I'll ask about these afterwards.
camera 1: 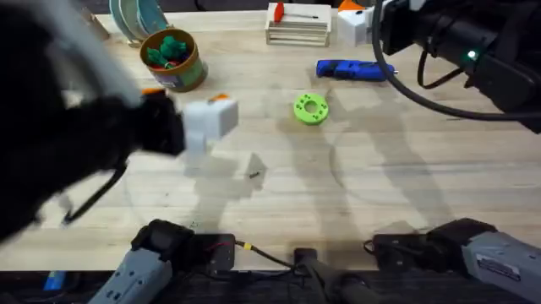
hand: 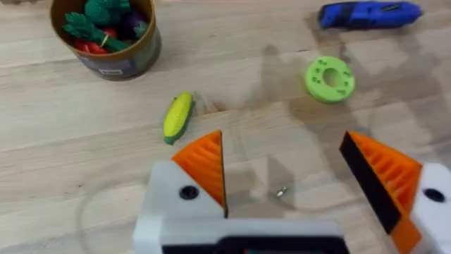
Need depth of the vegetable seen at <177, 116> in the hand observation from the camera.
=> The camera is 40.3 cm from the vegetable seen at <177, 116> in the hand observation.
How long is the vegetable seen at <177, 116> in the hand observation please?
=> Estimated 9.3 cm.
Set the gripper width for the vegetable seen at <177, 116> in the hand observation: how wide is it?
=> Looks like 3.6 cm.
